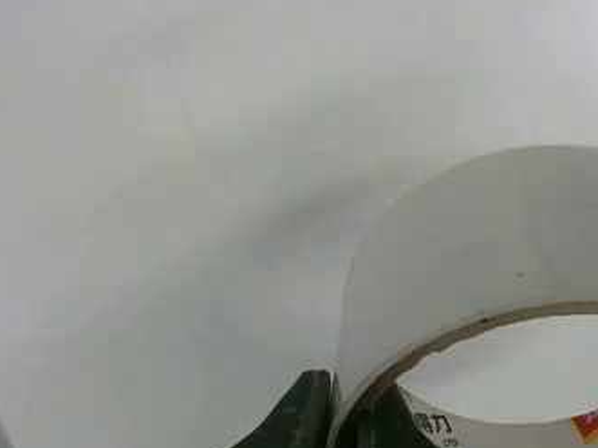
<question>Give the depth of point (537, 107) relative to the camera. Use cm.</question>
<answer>28.9 cm.</answer>
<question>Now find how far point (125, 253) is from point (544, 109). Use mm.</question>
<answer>207 mm.</answer>
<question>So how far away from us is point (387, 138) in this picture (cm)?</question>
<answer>31.0 cm.</answer>
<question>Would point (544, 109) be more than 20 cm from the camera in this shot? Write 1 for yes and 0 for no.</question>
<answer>1</answer>
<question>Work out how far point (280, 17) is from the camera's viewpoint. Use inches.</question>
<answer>12.4 in.</answer>
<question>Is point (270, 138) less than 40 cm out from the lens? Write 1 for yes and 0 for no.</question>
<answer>1</answer>
